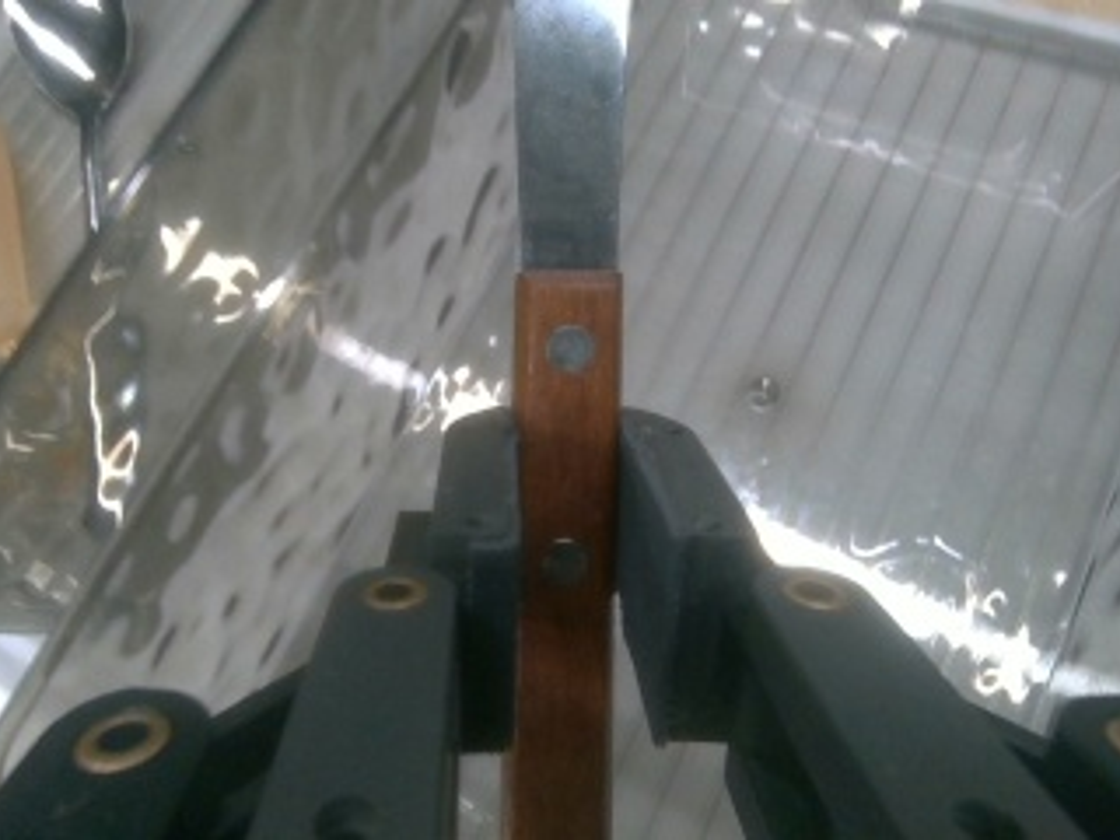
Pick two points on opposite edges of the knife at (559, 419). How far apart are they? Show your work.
True size ≈ 1.1 cm
Edges: (517, 419), (619, 420)
Size in the image = √((619 − 517)² + (420 − 419)²) = 102 px
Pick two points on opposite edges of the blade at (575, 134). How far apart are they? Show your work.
True size ≈ 1.1 cm
Edges: (519, 134), (621, 134)
Size in the image = 621 − 519 = 102 px
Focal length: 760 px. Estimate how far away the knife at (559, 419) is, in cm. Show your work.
Distance from the camera = focal length × true size / size in the image = 760 × 1.1 / 102 = 8.2 cm
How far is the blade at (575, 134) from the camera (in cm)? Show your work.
Distance from the camera = focal length × true size / size in the image = 760 × 1.1 / 102 = 8.2 cm
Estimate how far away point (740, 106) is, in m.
0.204
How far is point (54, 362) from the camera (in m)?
0.130
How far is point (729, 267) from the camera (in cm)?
19.1
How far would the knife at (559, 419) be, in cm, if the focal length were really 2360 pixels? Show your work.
Distance from the camera = focal length × true size / size in the image = 2360 × 1.1 / 102 = 25.5 cm
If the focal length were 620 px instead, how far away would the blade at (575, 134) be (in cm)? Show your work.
Distance from the camera = focal length × true size / size in the image = 620 × 1.1 / 102 = 6.7 cm
